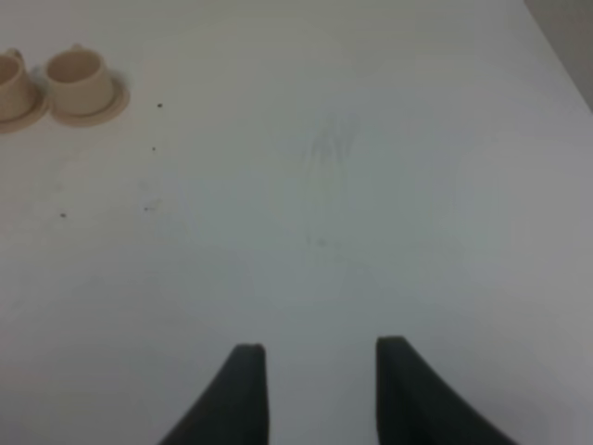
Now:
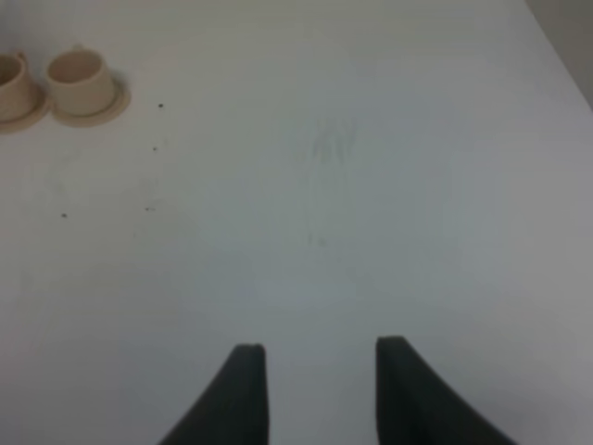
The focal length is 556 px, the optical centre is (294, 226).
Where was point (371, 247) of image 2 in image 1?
[370, 248]
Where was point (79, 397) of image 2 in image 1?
[78, 397]
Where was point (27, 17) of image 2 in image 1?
[25, 16]
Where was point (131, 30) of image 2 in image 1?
[129, 29]
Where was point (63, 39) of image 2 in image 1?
[61, 38]
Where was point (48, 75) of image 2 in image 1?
[47, 74]
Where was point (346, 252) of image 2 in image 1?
[346, 253]
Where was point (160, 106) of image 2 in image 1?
[159, 105]
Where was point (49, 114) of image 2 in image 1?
[48, 114]
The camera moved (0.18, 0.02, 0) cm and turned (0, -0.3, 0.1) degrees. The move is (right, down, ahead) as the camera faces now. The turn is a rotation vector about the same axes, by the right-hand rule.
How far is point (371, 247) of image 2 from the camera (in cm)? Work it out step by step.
Same point in image 1: (370, 248)
Lens distortion: small
Without the rotation = (370, 248) rotated by (0, 0.3, -0.1) degrees = (373, 248)
Shift in x = 373 - 371 = 2 px, too small to triangulate
Depth: about 42.1 cm
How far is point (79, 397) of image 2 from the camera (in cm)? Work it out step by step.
Same point in image 1: (78, 397)
Lens distortion: small
Without the rotation = (78, 397) rotated by (0, 0.3, -0.1) degrees = (82, 397)
Shift in x = 82 - 79 = 3 px, too small to triangulate
Depth: about 35.3 cm
